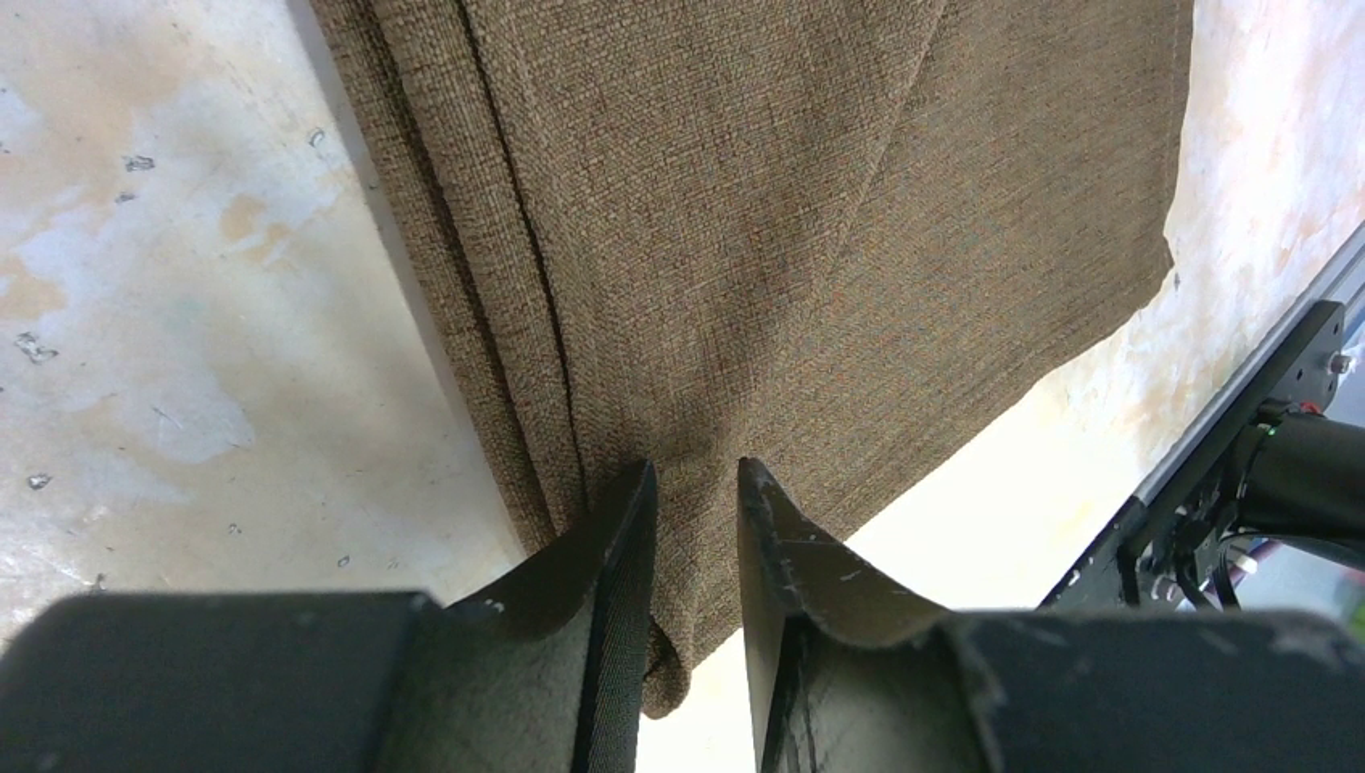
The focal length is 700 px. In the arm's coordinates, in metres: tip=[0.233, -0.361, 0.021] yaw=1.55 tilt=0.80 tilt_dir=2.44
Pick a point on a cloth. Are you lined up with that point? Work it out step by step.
Cloth: pixel (784, 216)
Where the gripper would land if lowered straight down: (682, 469)
Offset right in the image ≈ 0.023 m
Offset up in the image ≈ 0.053 m
Image right, in the arm's axes = (cos(yaw), sin(yaw)) = (cos(1.55), sin(1.55)) = (0.021, 1.000)
Image up, in the arm's axes = (-sin(yaw), cos(yaw)) = (-1.000, 0.021)
Move = offset right * image right + offset up * image up = 0.023 * (0.021, 1.000) + 0.053 * (-1.000, 0.021) = (-0.053, 0.024) m
New position = tip + move = (0.233, -0.361) + (-0.053, 0.024) = (0.180, -0.337) m
Distance to move = sqrt((-0.053)^2 + 0.024^2) = 0.058 m
Lined up (within 0.02 m)? 0.058 >= 0.02, so no
